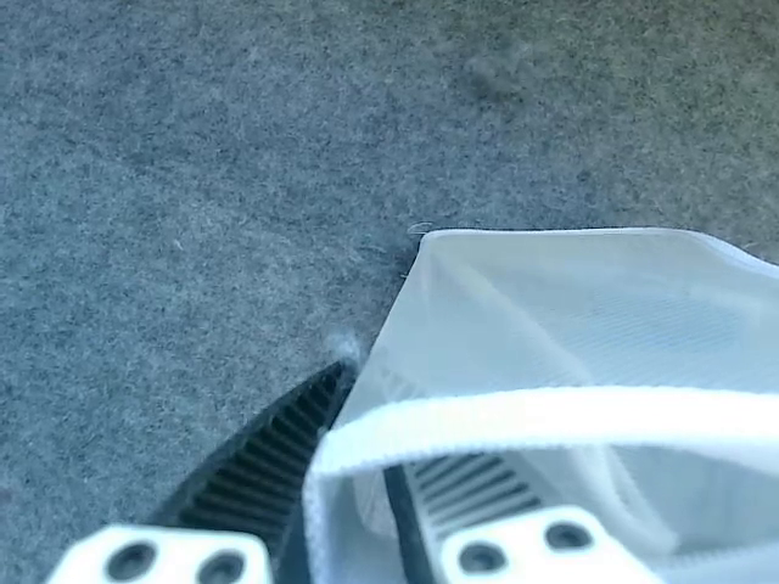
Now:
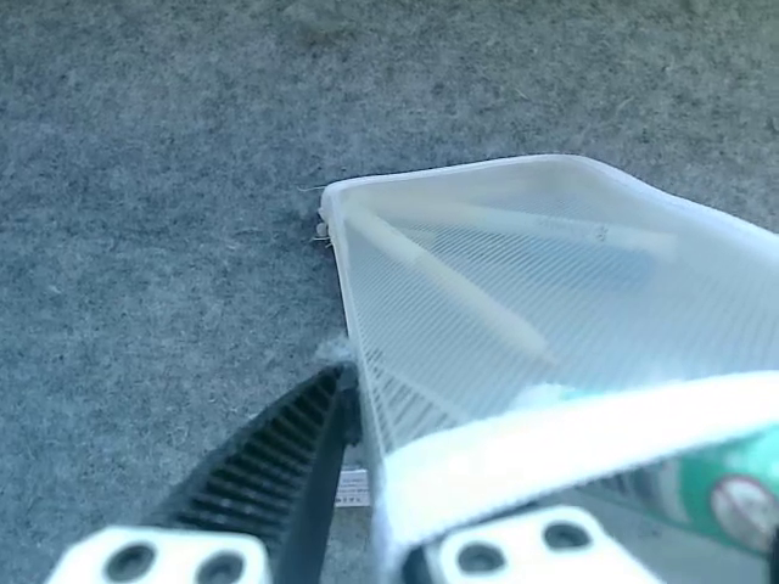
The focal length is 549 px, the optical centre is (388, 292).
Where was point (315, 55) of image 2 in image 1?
[482, 108]
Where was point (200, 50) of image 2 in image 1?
[378, 69]
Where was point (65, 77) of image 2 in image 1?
[246, 51]
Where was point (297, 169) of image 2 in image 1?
[435, 207]
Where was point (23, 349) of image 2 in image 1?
[130, 291]
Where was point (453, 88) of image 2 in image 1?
[598, 180]
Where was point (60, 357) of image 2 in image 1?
[162, 308]
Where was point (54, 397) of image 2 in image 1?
[144, 344]
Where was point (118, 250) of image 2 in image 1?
[247, 227]
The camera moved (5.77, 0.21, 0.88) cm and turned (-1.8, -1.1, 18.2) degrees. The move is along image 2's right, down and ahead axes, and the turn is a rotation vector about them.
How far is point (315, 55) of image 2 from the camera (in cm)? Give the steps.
In image 1: (482, 108)
Lens distortion: small
With the camera's turn undone = (482, 108) rotated by (1.8, 1.1, -18.2) degrees = (428, 66)
Parallax in x = 428 − 315 = 113 px
Pixels from centre = 428 − 388 = 40 px
Depth = (focal length × move right − pixels from centre × move ahead) ÷ parallax = (549 × 5.77 − 40 × 0.88) ÷ 113 = (3167.73 − 35.2) ÷ 113 = 3132.53 ÷ 113 = 27.7 cm
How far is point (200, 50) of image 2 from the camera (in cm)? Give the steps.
In image 1: (378, 69)
Lens distortion: small
With the camera's turn undone = (378, 69) rotated by (1.8, 1.1, -18.2) degrees = (316, 62)
Parallax in x = 316 − 200 = 116 px
Pixels from centre = 316 − 388 = -72 px
Depth = (focal length × move right − pixels from centre × move ahead) ÷ parallax = (549 × 5.77 − (-72) × 0.88) ÷ 116 = (3167.73 − (-63.36)) ÷ 116 = 3231.09 ÷ 116 = 27.9 cm
